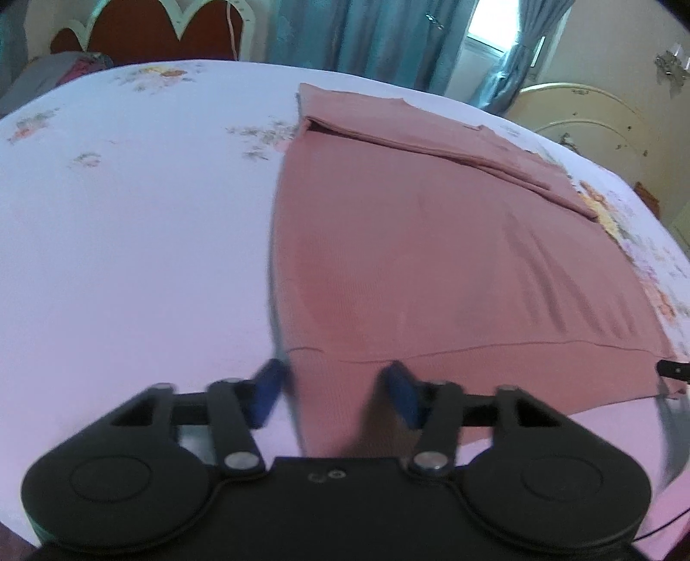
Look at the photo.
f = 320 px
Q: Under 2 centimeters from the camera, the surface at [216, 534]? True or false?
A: false
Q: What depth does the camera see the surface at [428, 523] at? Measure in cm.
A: 4.3
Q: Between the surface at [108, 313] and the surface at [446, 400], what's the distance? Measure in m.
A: 0.152
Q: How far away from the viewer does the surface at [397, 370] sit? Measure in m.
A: 0.129
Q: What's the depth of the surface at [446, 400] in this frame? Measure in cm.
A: 9.0
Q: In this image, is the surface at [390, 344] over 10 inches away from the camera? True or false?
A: false
